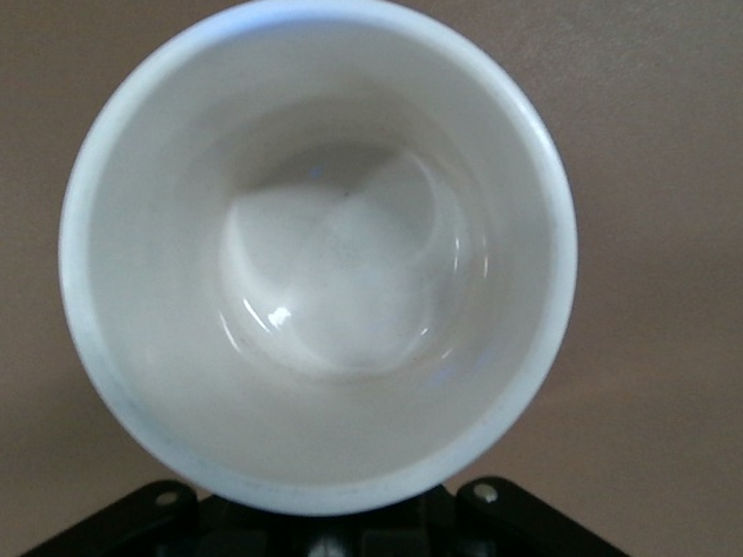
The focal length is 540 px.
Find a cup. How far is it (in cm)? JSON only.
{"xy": [316, 250], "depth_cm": 16.9}
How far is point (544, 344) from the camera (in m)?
0.095
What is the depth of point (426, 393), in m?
0.134
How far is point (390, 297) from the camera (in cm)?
16.8
